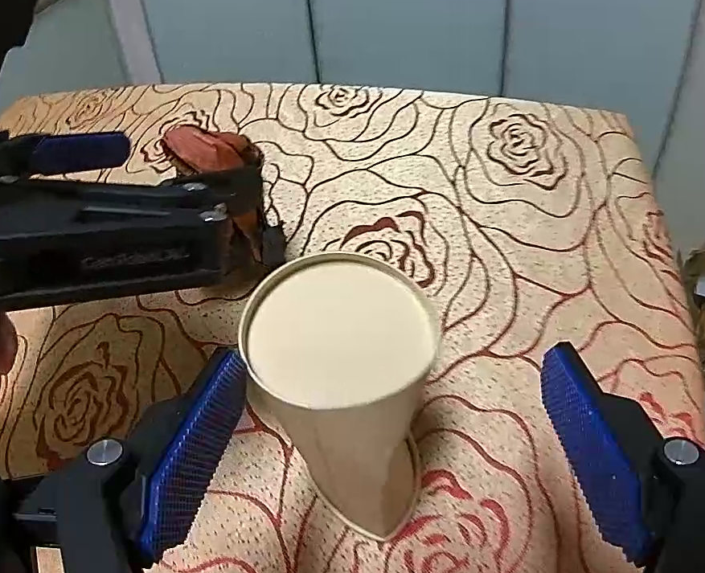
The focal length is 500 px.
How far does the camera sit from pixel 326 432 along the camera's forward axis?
0.395 ft

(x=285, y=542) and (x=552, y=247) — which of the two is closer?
(x=285, y=542)

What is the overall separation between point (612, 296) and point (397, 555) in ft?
0.522

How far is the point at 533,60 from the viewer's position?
2.647 feet

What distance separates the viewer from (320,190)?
0.297 m

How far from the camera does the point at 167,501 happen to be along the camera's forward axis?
7.9cm

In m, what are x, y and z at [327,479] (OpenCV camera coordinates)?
(-0.009, 0.061, 0.148)

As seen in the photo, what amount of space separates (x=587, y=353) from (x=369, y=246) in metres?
0.124

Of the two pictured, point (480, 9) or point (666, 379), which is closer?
point (666, 379)

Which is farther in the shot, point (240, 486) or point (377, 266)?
point (240, 486)

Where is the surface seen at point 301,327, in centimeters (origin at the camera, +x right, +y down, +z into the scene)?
(-1.4, 1.1, 13.3)

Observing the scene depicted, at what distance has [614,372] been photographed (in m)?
0.197

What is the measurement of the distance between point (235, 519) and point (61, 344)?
0.463 feet

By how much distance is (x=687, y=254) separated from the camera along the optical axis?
0.781 meters

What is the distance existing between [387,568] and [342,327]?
3.84 inches

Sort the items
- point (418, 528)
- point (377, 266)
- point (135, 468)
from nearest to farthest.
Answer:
point (135, 468)
point (377, 266)
point (418, 528)

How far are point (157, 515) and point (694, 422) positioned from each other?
0.680ft

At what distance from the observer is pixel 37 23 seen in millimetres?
640

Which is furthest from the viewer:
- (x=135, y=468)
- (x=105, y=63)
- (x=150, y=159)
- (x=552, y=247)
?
(x=105, y=63)

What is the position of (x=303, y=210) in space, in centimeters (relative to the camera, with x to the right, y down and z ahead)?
(-2.9, -4.4, 28.6)

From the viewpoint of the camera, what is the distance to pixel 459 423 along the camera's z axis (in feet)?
0.637

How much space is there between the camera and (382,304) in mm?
138

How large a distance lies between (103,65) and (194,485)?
1042 mm
